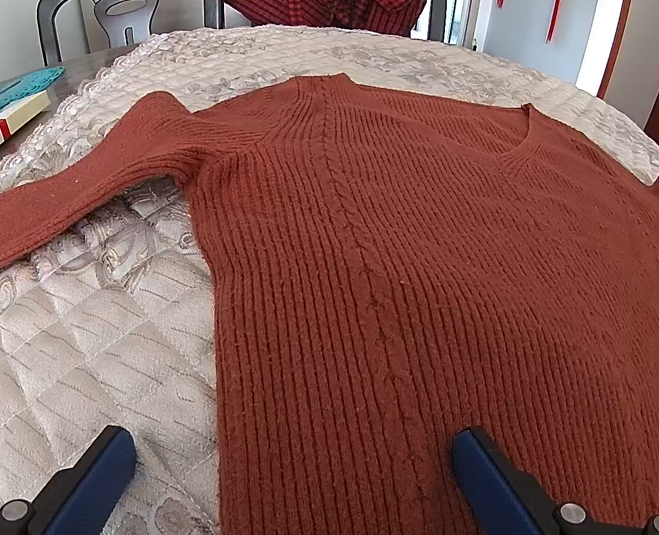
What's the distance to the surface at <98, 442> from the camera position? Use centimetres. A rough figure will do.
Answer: ~8 cm
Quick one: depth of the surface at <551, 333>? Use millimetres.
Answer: ~132 mm
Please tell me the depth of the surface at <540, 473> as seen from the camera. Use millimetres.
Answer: ~99 mm
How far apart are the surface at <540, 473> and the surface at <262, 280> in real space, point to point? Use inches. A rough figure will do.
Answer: ~5 in
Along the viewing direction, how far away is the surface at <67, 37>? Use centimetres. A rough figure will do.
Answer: ~74 cm
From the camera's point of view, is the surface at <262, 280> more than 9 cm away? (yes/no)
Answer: yes
